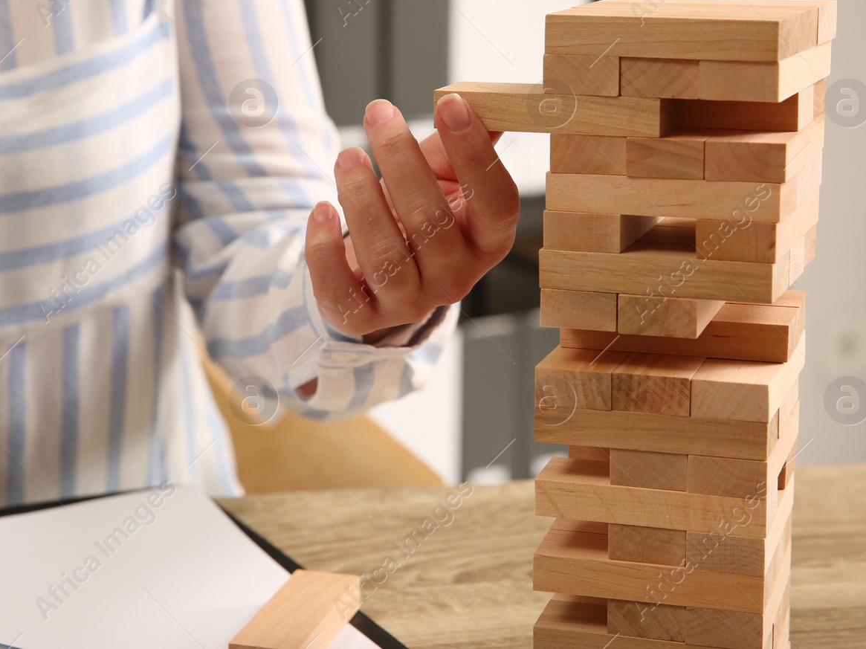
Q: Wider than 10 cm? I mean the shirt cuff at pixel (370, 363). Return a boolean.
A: false
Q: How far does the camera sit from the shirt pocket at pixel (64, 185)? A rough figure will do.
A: Somewhere near 63 cm.
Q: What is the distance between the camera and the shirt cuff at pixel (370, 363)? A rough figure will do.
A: Estimated at 58 cm.
